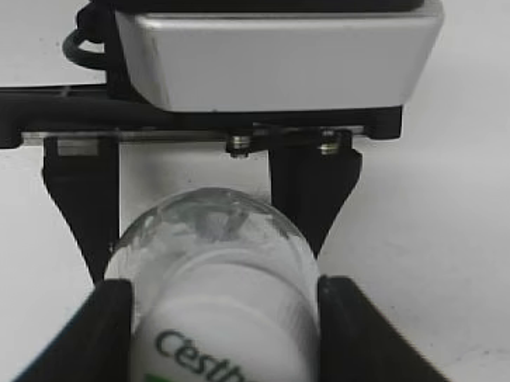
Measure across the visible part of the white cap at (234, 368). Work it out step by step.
Physical size ≈ 2.8 cm
Edge pixels: (131, 368), (316, 368)
Apparent size = 316 − 131 = 185 px
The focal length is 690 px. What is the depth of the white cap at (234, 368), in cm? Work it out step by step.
Distance from the camera = focal length × physical size ÷ apparent size = 690 × 2.8 ÷ 185 = 10.4 cm
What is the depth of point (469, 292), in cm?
29.8
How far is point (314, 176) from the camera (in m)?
0.24
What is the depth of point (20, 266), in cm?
28.8
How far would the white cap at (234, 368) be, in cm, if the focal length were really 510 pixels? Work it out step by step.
Distance from the camera = focal length × physical size ÷ apparent size = 510 × 2.8 ÷ 185 = 7.7 cm
